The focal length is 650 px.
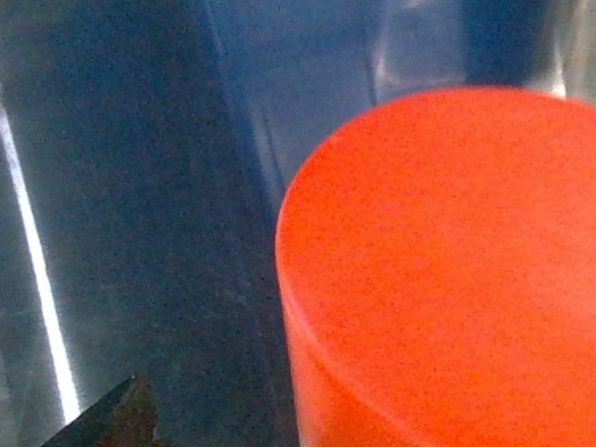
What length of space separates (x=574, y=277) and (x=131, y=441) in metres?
0.06

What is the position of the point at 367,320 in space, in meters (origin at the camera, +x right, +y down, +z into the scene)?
(0.006, 0.008, 0.053)

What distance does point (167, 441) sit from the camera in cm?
10.0

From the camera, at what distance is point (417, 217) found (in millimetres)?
58

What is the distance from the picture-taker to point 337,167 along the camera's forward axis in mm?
63

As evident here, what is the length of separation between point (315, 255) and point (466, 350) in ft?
0.05

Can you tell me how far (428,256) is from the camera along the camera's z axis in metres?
0.06

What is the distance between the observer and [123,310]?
16.6 centimetres

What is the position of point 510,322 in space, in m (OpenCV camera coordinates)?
(0.018, 0.008, 0.052)

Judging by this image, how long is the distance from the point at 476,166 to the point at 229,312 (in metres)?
0.11

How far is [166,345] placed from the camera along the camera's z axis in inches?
6.18

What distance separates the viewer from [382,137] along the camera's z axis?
0.212ft

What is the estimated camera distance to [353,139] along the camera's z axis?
0.07 meters

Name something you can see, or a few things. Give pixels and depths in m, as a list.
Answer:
- capacitor (520,339): 0.051 m
